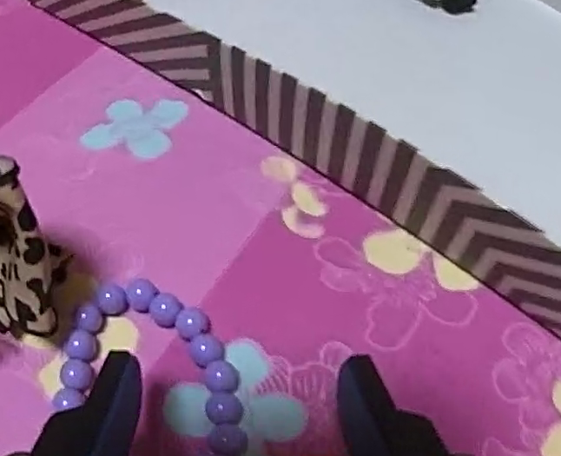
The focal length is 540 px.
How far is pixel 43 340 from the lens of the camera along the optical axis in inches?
5.82

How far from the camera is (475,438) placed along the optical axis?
14.1 centimetres

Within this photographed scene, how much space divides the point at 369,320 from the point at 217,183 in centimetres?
7.2

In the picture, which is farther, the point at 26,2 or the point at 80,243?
the point at 26,2

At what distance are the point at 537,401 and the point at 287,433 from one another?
0.265 feet

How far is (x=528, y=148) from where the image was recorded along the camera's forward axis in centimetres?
21.3

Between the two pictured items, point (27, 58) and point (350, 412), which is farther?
point (27, 58)

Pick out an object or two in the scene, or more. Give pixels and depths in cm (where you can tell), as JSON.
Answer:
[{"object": "striped box lid", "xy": [345, 149], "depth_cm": 17.3}, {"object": "purple bead bracelet", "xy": [162, 332]}]

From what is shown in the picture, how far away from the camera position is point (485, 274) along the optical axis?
167mm

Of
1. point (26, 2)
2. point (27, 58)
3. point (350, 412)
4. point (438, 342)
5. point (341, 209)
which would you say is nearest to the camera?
point (350, 412)

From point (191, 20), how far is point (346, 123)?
125 millimetres

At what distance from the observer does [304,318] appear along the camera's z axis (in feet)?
0.53

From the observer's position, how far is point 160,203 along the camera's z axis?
7.12 inches

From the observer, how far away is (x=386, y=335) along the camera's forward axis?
0.522ft

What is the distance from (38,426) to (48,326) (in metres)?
0.03

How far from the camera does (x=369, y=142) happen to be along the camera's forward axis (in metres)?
0.16

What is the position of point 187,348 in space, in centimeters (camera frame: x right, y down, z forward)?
(-2.7, 3.5, 15.1)

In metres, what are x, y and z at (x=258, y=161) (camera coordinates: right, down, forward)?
(-0.008, -0.025, 0.196)
